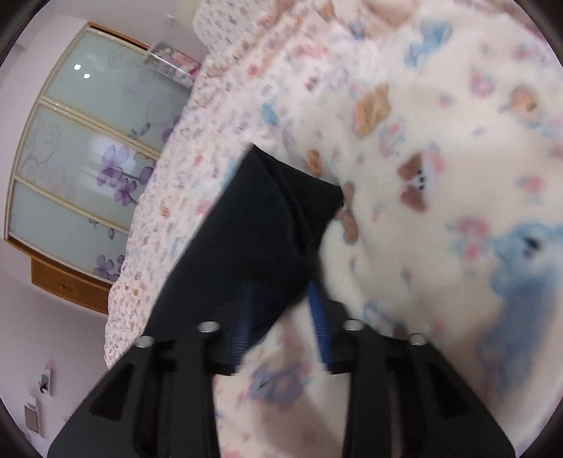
### Estimate depth: point x=318, y=148. (Unit: centimeters) Leave out the unit.
14.5

### If you stretched a string from point x=189, y=113 straight to point x=275, y=101, how long would it be, in centimeters? Leave out the unit.
82.4

### Please tell me the depth of point x=232, y=404 as seen from the camera. (Unit: centimeters) Leave out the unit.
11.3

